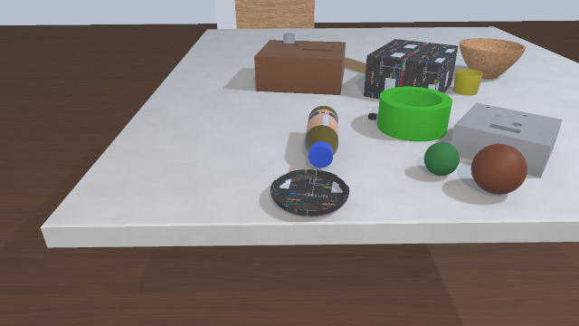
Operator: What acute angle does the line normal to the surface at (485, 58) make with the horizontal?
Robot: Around 24°.
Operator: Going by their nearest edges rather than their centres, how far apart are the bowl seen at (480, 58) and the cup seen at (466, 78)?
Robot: Around 1.9 inches.
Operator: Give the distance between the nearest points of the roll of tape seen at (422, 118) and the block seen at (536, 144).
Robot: Around 0.9 inches.
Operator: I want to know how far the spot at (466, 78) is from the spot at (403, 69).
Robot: Around 5.3 inches.
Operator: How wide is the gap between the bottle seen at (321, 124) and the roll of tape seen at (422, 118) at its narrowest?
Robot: Around 2.6 inches.
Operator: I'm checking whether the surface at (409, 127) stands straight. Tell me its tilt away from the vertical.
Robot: Around 0°.
